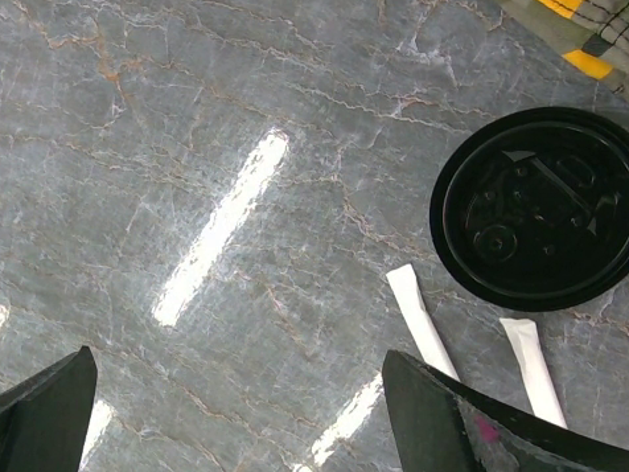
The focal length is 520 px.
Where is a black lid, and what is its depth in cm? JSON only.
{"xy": [545, 209], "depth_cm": 24.0}
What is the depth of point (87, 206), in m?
0.340
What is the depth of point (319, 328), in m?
0.296
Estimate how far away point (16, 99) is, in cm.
34.7
